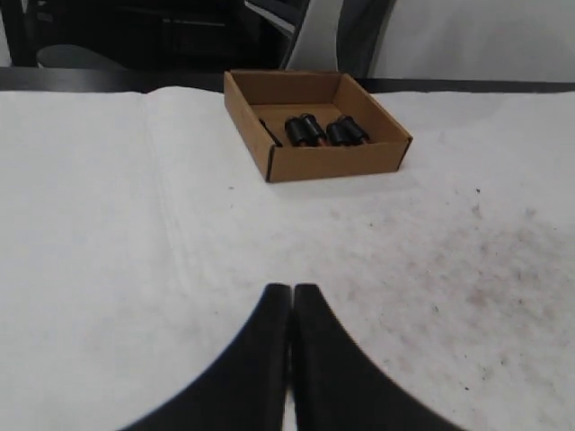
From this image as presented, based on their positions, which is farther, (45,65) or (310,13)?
(45,65)

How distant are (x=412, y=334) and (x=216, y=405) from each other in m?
0.26

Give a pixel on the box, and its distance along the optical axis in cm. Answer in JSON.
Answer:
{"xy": [332, 161], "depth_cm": 42.1}

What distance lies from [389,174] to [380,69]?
104.1 centimetres

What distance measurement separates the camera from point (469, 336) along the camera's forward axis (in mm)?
309

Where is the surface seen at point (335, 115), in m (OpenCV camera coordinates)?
(0.058, -0.099, 0.540)

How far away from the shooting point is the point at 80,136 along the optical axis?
41.2cm

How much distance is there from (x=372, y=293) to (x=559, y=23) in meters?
0.81

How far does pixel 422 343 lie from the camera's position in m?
0.30

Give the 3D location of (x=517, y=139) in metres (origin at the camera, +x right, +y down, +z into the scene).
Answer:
(0.299, -0.074, 0.586)

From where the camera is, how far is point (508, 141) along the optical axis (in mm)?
577

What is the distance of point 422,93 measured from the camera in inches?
25.73

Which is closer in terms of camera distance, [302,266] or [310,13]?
[302,266]

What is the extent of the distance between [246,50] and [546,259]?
6.823ft

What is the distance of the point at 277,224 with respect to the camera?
1.202 feet

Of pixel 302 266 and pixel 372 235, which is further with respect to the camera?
pixel 372 235

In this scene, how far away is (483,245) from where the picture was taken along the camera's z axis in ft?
1.29

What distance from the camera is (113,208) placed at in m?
0.35
